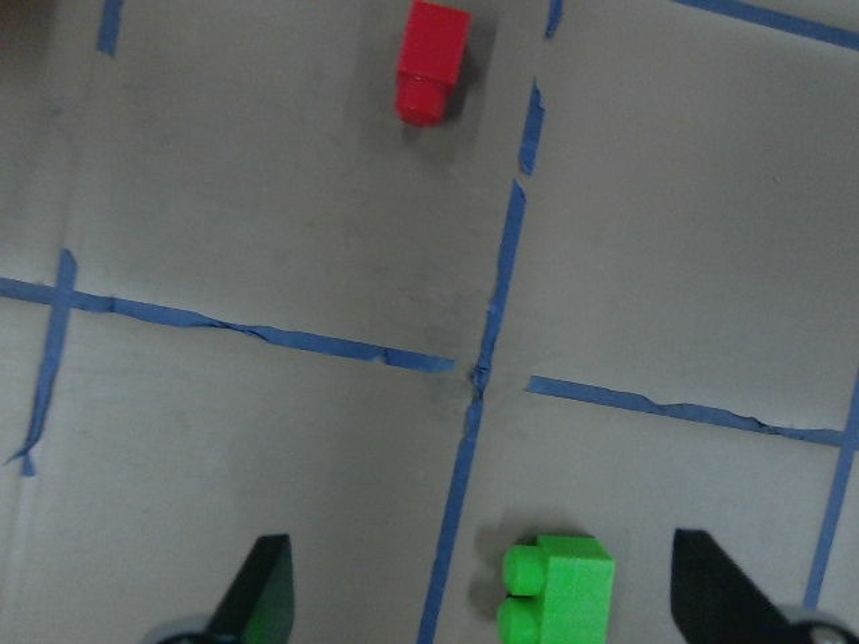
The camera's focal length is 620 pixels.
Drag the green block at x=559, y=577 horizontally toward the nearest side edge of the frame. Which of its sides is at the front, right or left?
right
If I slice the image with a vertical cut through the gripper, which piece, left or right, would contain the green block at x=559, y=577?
right
